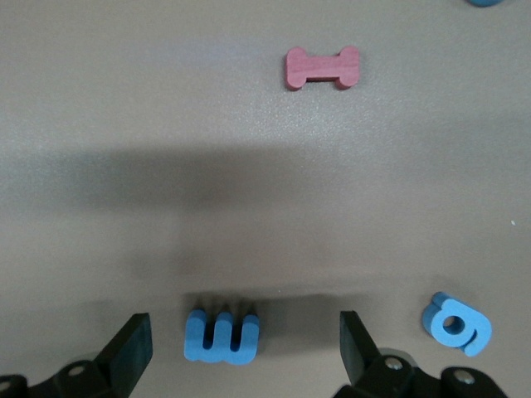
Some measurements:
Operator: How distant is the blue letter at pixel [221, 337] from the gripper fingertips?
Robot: roughly 1.5 centimeters
